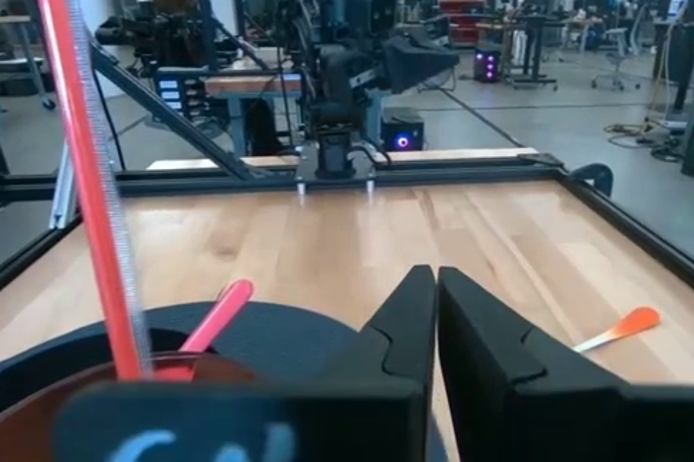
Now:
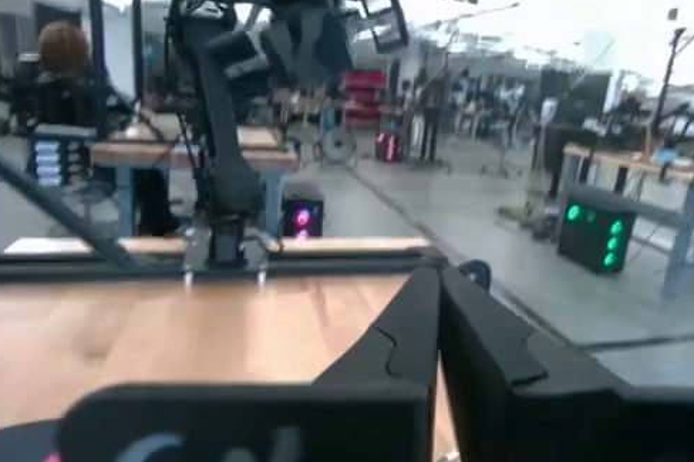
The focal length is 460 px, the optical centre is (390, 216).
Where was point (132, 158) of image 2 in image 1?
[242, 88]
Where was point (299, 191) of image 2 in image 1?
[399, 114]
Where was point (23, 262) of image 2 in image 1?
[161, 177]
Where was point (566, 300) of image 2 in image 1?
[692, 222]
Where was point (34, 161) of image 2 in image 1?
[161, 96]
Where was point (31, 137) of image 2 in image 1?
[155, 75]
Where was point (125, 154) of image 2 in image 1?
[235, 84]
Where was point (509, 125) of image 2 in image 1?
[626, 32]
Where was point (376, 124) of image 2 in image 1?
[474, 43]
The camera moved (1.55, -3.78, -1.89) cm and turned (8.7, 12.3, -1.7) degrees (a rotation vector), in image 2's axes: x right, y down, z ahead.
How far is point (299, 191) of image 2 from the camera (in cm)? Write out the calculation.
Match in image 1: (399, 114)
Lens distortion: small
With the camera's turn undone = (399, 114) rotated by (-8.7, -12.3, 1.7) degrees = (302, 183)
Parallax in y = 183 - 191 = -8 px, too small to triangulate
Depth: about 316.4 cm
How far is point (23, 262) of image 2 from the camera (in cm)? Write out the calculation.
Match in image 1: (161, 177)
Lens distortion: small
With the camera's turn undone = (161, 177) rotated by (-8.7, -12.3, 1.7) degrees = (22, 237)
Parallax in y = 237 - 262 = -25 px
Pixels from centre = 237 - 216 = 21 px
Depth = (focal length * move down - pixels from centre * move ahead) / parallax = (460 * (-3.78) - 21 * (-1.89)) / (-25) = (-1738.8 - (-39.69)) / (-25) = -1699.11 / (-25) = 68.0 cm
